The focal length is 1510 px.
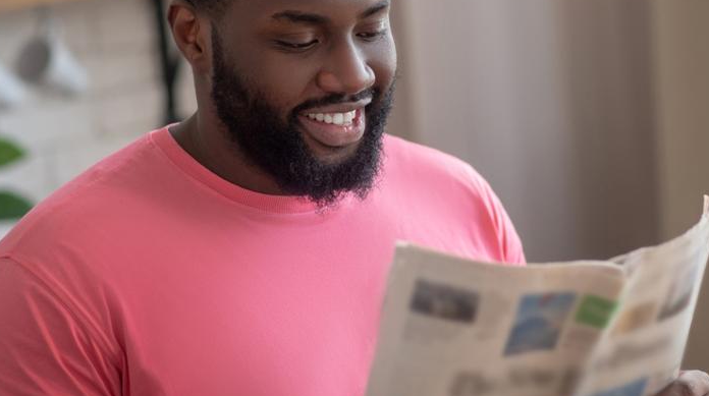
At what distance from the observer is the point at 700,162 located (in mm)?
2489

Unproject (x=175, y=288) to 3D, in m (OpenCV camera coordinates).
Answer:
(-0.16, 0.08, 1.40)

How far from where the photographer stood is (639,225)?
276 cm

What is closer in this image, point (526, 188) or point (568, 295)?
point (568, 295)

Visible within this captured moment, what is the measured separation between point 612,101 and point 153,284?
152cm

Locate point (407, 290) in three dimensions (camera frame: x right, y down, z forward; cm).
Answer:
(4, 6, 102)

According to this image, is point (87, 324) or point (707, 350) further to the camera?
point (707, 350)

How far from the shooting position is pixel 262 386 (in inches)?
55.2

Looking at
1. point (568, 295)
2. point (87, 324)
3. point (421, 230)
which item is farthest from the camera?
point (421, 230)

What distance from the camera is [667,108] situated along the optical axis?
2516 millimetres

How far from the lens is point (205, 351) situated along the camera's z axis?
139cm

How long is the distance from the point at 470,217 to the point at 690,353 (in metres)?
1.00

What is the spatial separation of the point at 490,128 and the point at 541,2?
9.7 inches

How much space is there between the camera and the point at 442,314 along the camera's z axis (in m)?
1.03

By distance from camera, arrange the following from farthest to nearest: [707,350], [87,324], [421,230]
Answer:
[707,350], [421,230], [87,324]

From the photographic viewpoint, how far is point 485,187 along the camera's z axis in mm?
1710

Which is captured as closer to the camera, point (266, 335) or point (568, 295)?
point (568, 295)

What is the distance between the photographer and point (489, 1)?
2.73 m

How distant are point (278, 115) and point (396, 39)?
1.40 m

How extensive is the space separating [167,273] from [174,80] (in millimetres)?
1704

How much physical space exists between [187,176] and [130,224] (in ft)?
0.31

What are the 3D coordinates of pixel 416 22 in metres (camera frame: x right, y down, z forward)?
(0.11, -0.32, 2.75)

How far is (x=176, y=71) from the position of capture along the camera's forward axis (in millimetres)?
3083
